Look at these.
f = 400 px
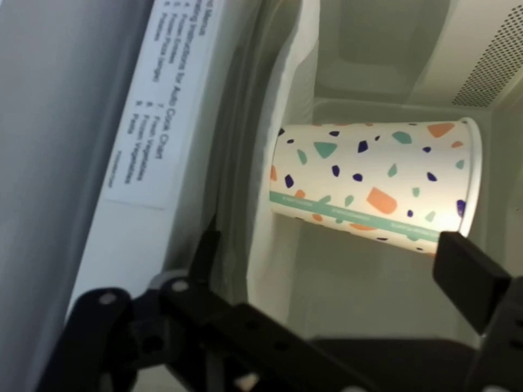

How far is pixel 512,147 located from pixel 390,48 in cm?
~14.1 cm.
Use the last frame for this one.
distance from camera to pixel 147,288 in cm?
~12.2 cm.
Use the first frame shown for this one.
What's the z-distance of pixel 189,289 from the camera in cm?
~11.1 cm.
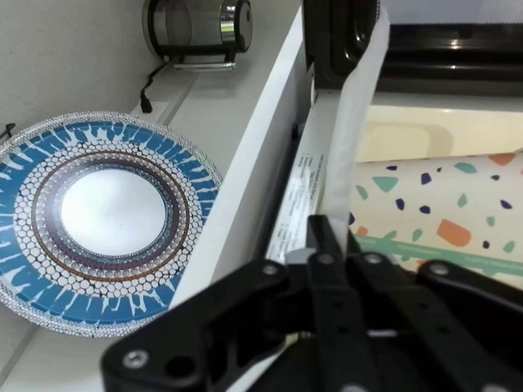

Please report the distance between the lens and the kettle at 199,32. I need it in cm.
~106.3 cm.
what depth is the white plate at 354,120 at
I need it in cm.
~16.0 cm.
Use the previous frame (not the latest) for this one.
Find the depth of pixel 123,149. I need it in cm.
~14.6 cm.
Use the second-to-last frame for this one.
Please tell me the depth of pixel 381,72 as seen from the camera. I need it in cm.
~40.2 cm.
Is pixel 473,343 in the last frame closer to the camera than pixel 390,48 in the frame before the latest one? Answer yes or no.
Yes.
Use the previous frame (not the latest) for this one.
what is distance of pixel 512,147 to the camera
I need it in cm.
~36.3 cm.
